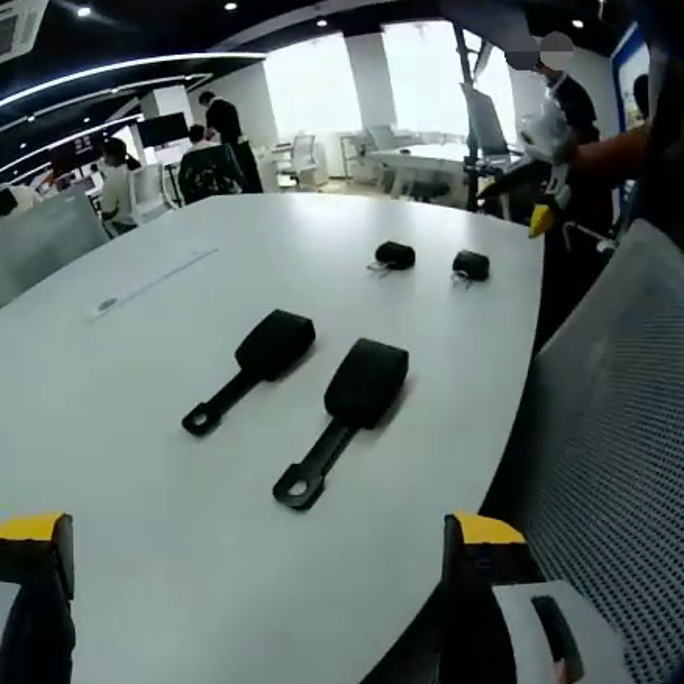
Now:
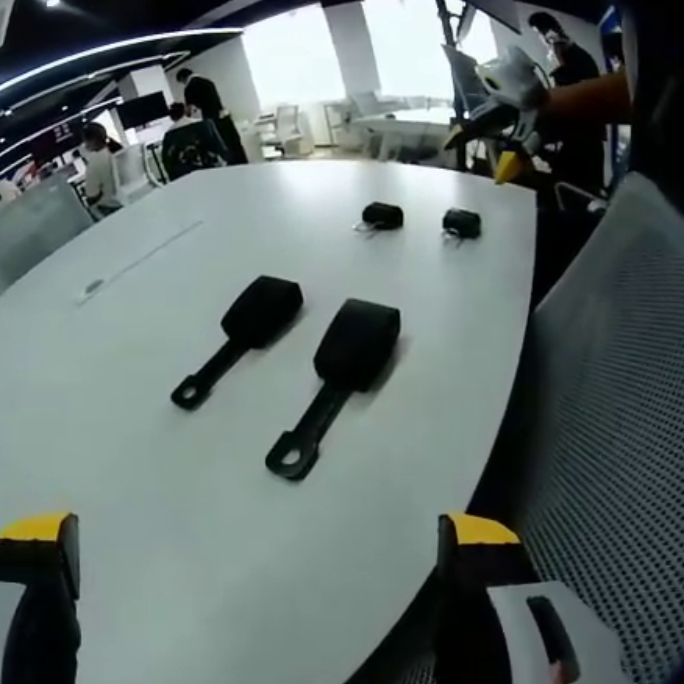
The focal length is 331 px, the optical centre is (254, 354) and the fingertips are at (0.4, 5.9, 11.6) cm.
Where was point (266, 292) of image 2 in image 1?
[279, 327]
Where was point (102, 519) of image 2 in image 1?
[101, 532]
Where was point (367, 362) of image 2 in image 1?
[375, 401]
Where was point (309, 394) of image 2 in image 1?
[318, 429]
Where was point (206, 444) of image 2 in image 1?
[213, 470]
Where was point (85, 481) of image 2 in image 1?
[86, 494]
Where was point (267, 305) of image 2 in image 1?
[281, 339]
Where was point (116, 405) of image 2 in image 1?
[126, 426]
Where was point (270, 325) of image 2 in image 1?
[283, 359]
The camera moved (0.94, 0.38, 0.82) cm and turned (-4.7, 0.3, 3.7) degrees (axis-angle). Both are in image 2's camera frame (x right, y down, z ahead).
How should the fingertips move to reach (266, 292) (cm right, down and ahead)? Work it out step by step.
In image 1: (279, 327)
Lens distortion: small
With the camera's turn undone = (279, 327) rotated by (4.7, -0.3, -3.7) degrees = (275, 298)
Parallax in x = 275 − 266 = 9 px, too small to triangulate
Estimated depth ≈ 31.1 cm
Right of the camera = (x − centre x) × depth / focal length = (266 − 254) × 31.1 / 331 = 1.1 cm
Down from the camera = (y − centre y) × depth / focal length = (292 − 354) × 31.1 / 331 = -5.8 cm
Offset = (right, down, depth) − fingertips = (1.1, -5.8, 31.1) − (0.4, 5.9, 11.6) = (0.7, -11.7, 19.5) cm
Between the fingers? no
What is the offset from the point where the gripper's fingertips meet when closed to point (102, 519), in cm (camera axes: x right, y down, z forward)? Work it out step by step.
In image 1: (101, 532)
Lens distortion: too large to triangulate
Estimated depth ≈ 21.5 cm
Right of the camera ≈ -11.8 cm
Down from the camera ≈ 12.8 cm
Offset = (right, down, depth) − fingertips = (-11.8, 12.8, 21.5) − (0.4, 5.9, 11.6) = (-12.2, 6.9, 9.9) cm
Between the fingers? no
